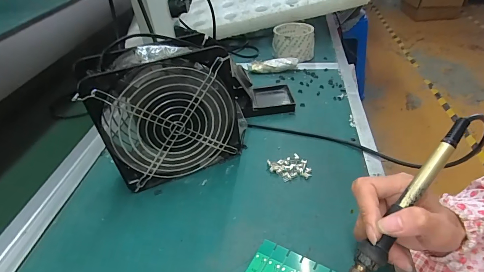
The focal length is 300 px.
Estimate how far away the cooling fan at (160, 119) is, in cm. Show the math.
Edge pixels: (77, 96), (231, 61)
True size: about 18.5 cm
Size in the image = sqrt((231 - 77)^2 + (96 - 61)^2) = 158 px
Distance = focal length * true size / size in the image = 300 * 18.5 / 158 = 35.1 cm
